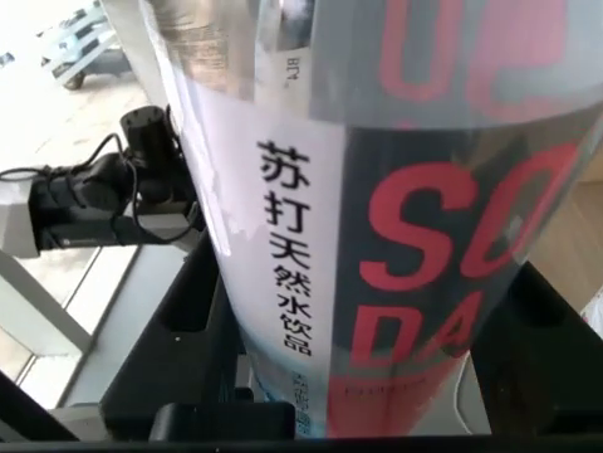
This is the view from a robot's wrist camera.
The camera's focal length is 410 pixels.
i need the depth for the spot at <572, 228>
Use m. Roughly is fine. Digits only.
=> 0.69
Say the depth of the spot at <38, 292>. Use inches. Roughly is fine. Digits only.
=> 47
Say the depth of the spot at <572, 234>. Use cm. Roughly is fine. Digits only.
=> 68
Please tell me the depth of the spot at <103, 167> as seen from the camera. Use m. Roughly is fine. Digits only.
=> 0.51
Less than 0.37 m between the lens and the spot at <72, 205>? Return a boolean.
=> false
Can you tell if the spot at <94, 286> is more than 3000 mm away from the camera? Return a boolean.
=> false
